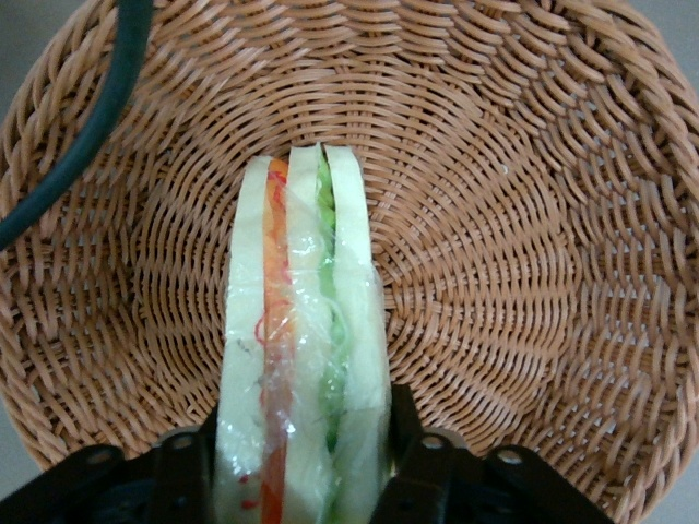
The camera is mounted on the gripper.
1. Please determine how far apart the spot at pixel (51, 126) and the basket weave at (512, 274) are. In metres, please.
0.199 meters
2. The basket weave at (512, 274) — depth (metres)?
0.195 meters
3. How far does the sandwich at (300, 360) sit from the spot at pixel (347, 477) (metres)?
0.037 meters
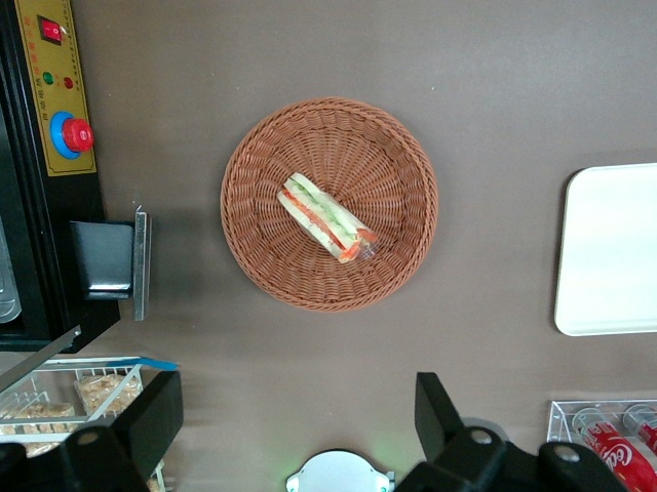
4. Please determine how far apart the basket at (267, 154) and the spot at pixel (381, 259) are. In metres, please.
0.223 meters
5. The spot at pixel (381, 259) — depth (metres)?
0.590 meters
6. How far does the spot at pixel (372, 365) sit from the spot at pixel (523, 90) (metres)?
0.472 meters
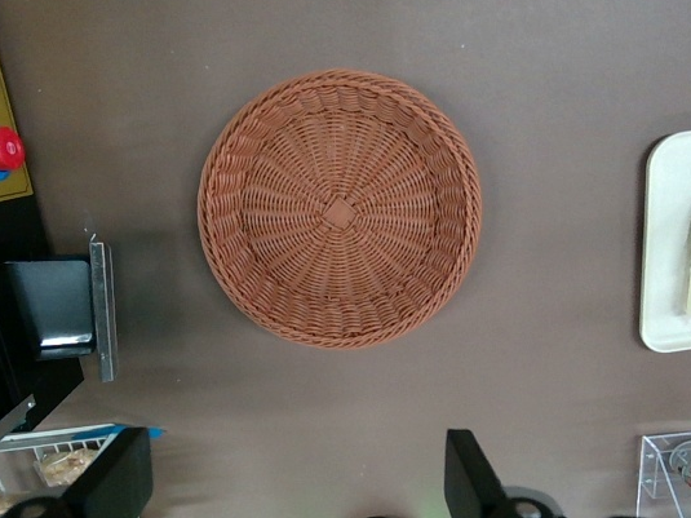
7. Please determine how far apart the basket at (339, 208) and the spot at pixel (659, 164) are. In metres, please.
0.356 meters
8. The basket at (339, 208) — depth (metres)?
0.556 meters
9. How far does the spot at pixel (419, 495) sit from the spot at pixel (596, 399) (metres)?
0.272 meters
